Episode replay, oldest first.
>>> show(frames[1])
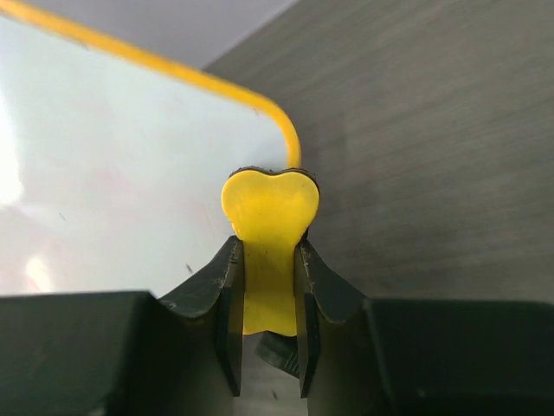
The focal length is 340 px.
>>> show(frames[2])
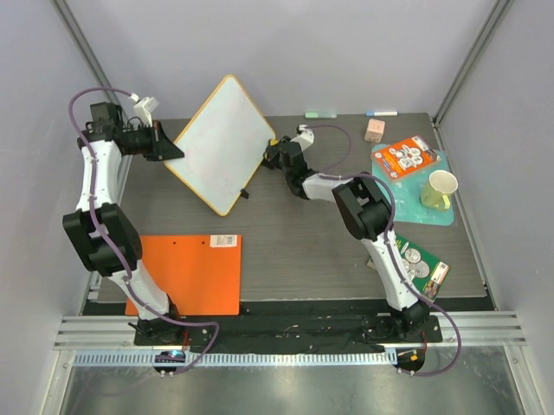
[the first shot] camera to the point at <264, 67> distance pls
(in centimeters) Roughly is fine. Approximately 26 cm.
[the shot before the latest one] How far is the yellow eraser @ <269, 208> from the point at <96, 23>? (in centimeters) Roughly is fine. Estimated: 26 cm.
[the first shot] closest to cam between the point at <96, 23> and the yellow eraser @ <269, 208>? The yellow eraser @ <269, 208> sits closer.
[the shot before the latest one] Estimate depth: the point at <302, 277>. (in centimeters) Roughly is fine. Roughly 11 cm.
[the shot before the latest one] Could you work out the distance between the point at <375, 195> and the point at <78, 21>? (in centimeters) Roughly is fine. Around 28 cm.
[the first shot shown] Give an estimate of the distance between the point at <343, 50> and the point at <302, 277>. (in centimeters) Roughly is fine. Close to 16 cm.
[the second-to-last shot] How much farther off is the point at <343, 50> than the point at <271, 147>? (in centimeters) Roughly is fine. 6 cm farther.
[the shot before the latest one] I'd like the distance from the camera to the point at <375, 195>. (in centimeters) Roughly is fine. About 17 cm from the camera.
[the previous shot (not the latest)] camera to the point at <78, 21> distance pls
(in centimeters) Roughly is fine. The depth is 28 cm.
